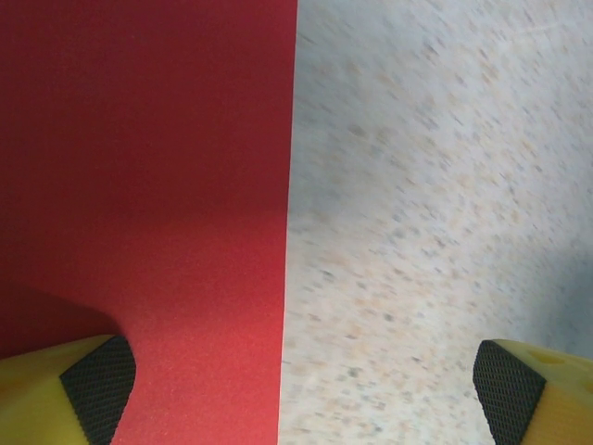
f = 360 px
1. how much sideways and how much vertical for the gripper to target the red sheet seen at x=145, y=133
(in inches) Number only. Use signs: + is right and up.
[-1.5, +2.1]
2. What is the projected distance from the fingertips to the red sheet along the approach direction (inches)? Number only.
0.7
